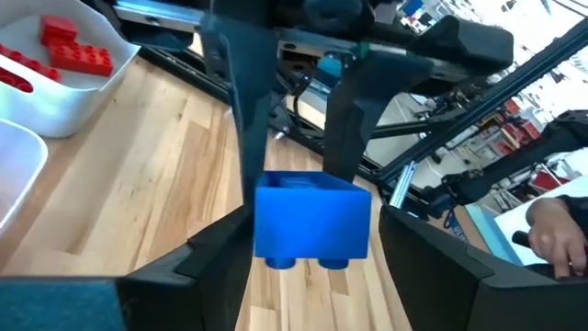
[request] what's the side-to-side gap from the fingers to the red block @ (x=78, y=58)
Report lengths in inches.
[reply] 11.1 inches to the left
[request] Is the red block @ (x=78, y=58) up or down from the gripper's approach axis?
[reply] Up
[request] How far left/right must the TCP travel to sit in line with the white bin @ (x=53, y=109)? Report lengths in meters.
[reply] 0.240 meters to the left
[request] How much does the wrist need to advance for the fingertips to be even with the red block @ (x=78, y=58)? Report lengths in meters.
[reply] About 0.293 meters
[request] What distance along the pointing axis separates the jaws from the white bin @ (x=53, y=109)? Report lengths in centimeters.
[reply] About 18.3 centimeters
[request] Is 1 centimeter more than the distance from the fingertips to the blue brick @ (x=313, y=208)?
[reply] No
